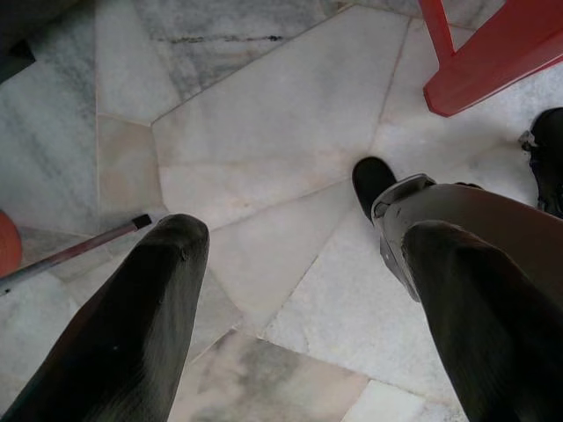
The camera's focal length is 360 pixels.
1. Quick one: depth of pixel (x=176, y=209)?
I'd estimate 68.0 centimeters.
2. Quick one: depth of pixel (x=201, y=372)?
I'd estimate 74.8 centimeters.
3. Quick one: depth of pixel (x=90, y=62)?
I'd estimate 64.7 centimeters.
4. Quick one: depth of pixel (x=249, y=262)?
I'd estimate 67.7 centimeters.
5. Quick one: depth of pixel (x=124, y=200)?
I'd estimate 69.5 centimeters.
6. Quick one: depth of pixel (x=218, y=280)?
I'd estimate 69.6 centimeters.
